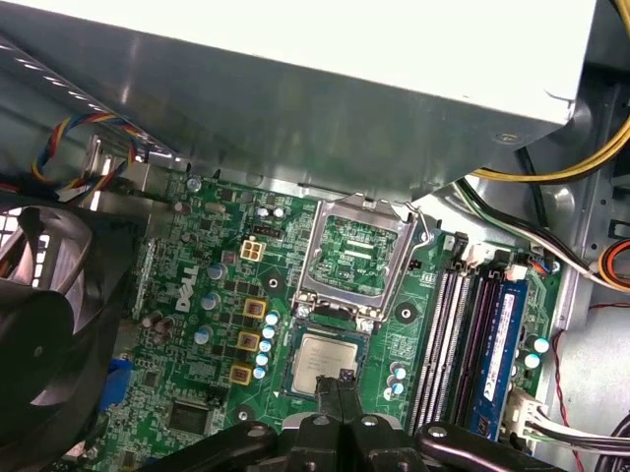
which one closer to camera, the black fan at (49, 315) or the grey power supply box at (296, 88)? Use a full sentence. For the black fan at (49, 315) versus the grey power supply box at (296, 88), closer to the camera is the grey power supply box.
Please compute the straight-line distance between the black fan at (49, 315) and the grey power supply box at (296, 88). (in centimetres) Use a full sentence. A string stretched from the black fan at (49, 315) to the grey power supply box at (296, 88) would measure 10 cm.
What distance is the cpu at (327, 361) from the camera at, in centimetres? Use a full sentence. The cpu at (327, 361) appears at a camera distance of 21 cm.
